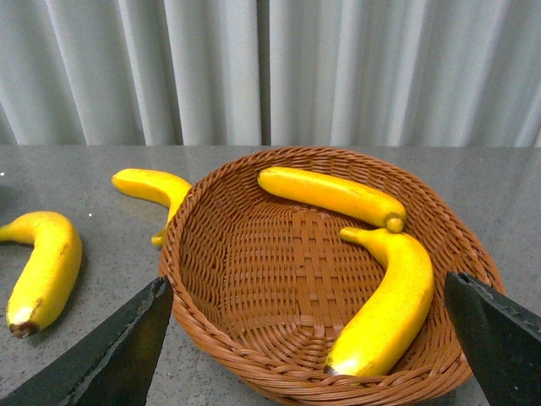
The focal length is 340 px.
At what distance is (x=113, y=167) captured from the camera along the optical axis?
1.868 feet

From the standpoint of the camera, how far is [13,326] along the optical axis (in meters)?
0.25

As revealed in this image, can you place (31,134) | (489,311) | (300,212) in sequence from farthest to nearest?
(31,134)
(300,212)
(489,311)

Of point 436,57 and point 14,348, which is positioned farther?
point 436,57

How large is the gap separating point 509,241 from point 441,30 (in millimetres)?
386

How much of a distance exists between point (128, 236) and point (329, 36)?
0.46 meters

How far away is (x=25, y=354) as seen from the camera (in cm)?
26.0

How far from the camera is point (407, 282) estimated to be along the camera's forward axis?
257 mm

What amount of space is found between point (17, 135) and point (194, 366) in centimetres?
66.5

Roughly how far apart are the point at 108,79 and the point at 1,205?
11.70 inches

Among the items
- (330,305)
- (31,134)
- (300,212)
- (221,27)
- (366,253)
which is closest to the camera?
(330,305)

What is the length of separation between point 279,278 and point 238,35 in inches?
17.46

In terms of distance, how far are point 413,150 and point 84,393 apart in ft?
2.21

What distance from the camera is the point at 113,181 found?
475 mm

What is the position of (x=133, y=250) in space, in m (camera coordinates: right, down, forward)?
(-0.151, 0.048, 0.370)

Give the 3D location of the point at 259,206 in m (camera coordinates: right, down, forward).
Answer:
(-0.014, 0.000, 0.423)

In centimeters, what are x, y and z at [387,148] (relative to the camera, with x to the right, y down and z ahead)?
(22.6, -11.4, 65.3)

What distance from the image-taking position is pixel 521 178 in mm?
530

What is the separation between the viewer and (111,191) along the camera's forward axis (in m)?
0.49

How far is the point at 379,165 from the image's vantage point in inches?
15.99

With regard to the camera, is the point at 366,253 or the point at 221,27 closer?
the point at 366,253

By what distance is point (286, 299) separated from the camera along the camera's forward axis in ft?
0.96

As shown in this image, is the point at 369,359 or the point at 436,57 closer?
the point at 369,359
